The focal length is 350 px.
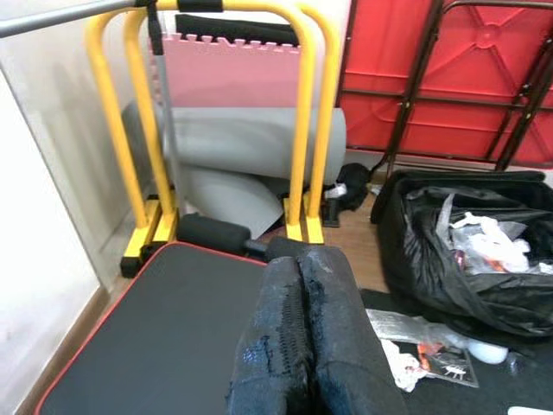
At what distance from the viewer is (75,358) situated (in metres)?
0.389

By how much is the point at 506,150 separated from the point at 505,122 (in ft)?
0.300

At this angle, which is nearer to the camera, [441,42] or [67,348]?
[67,348]

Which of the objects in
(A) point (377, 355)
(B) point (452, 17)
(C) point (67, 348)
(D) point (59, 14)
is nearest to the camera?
(A) point (377, 355)

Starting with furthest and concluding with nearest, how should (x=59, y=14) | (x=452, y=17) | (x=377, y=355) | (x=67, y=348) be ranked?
1. (x=452, y=17)
2. (x=67, y=348)
3. (x=59, y=14)
4. (x=377, y=355)

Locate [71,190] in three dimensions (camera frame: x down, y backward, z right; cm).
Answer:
(-3.1, -80.8, -49.5)

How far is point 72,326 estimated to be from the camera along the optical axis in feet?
2.793

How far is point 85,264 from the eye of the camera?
2.856ft

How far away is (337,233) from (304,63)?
593mm

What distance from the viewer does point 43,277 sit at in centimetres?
73.7

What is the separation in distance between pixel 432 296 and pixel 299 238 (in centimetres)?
44.5

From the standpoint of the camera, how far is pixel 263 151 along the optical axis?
3.343 feet

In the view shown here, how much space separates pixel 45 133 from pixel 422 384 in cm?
100.3

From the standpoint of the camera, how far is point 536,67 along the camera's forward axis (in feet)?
3.430

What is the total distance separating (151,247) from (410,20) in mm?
1018

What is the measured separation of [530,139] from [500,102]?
0.196m

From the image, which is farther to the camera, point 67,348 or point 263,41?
point 263,41

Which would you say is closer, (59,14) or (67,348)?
(59,14)

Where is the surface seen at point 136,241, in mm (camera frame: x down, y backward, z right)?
(115, -1054, -445)

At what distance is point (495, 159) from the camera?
1.212 m

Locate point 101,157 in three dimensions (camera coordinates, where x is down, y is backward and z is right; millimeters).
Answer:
(-137, -1031, -539)

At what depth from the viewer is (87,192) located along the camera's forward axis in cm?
97.5

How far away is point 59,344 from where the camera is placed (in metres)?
0.811
